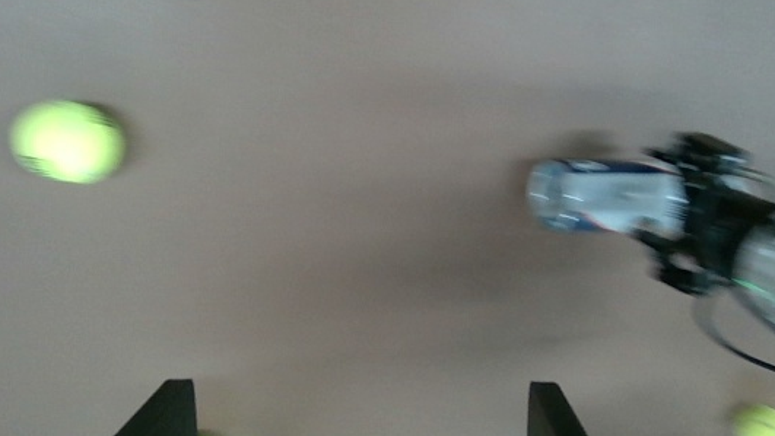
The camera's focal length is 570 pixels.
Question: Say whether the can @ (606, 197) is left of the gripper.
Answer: nope

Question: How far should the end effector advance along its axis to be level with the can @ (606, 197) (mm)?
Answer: Estimated 379 millimetres.

